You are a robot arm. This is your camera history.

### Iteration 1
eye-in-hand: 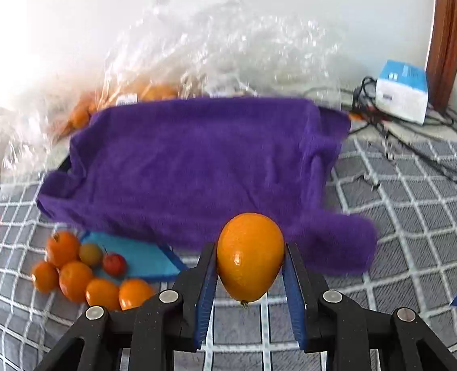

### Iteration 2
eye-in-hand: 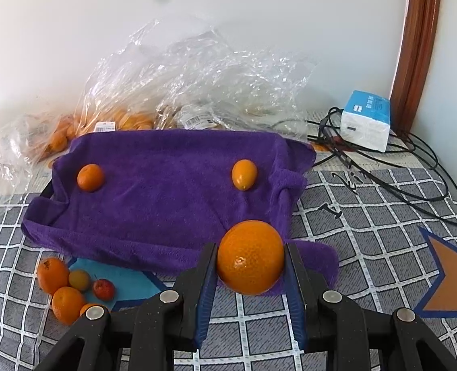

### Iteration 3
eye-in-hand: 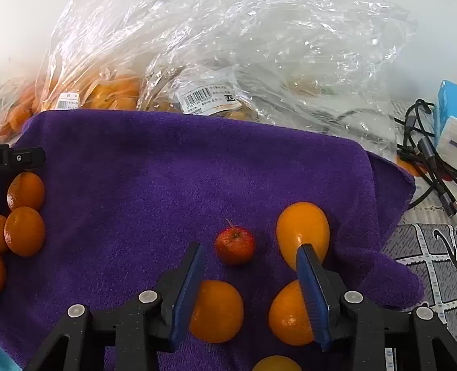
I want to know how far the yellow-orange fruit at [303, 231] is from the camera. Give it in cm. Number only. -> 12.7
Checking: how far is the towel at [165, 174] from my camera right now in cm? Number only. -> 19.2
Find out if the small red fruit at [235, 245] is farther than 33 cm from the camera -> no
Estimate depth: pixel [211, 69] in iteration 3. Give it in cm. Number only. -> 21.2
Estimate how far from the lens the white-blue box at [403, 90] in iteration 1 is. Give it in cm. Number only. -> 28.7
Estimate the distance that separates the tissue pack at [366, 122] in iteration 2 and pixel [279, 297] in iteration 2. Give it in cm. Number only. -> 31.3
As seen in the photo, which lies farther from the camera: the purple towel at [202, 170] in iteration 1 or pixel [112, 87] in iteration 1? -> pixel [112, 87] in iteration 1
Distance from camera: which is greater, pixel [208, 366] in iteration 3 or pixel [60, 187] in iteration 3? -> pixel [60, 187] in iteration 3
